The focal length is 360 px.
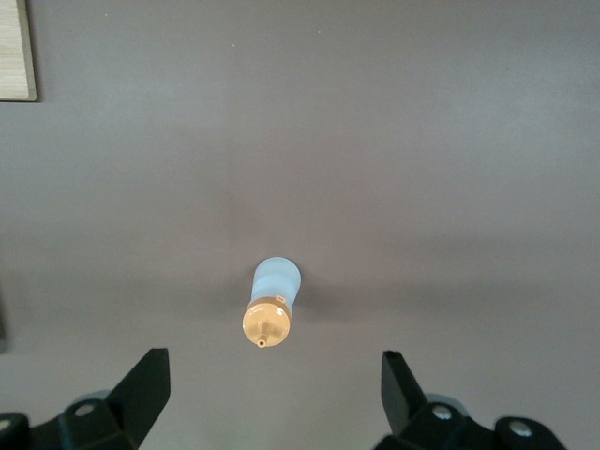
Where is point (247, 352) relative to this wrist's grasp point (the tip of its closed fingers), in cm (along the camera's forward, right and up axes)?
(41.7, -7.7, -14.3)

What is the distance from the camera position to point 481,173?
1.714 feet

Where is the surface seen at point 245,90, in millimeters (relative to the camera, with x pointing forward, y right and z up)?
(506, -80, 190)

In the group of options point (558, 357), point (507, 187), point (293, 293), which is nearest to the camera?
point (293, 293)

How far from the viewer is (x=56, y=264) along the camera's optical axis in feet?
1.828

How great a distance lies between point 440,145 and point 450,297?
23.1cm

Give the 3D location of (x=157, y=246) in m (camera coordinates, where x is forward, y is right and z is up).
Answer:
(0.549, -0.219, -0.030)

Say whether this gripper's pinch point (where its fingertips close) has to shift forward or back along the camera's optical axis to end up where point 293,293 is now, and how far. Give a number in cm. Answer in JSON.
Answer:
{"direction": "forward", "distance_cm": 32.6}

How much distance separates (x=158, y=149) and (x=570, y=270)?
642 mm

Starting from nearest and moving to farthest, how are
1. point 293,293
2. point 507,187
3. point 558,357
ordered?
point 293,293, point 507,187, point 558,357

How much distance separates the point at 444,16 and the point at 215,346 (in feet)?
1.926

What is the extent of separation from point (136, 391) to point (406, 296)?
49.2 centimetres

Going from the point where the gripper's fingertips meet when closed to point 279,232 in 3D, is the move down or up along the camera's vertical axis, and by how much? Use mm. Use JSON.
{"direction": "up", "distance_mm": 52}

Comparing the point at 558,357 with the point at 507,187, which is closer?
the point at 507,187

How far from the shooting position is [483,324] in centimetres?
56.6

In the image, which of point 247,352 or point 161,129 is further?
point 247,352

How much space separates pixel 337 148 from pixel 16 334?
588 mm

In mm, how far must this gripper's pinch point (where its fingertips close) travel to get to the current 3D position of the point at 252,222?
388

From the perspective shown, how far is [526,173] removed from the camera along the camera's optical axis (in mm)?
522

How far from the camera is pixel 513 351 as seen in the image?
22.59 inches

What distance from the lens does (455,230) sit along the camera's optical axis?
1.767ft

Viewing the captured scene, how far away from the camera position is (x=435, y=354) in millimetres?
577

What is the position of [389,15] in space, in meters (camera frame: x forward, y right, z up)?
(0.485, 0.117, 0.285)

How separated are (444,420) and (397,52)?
1.634ft

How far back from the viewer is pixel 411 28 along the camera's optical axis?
48.8 centimetres

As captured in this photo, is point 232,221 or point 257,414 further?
point 257,414

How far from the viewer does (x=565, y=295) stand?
555 millimetres
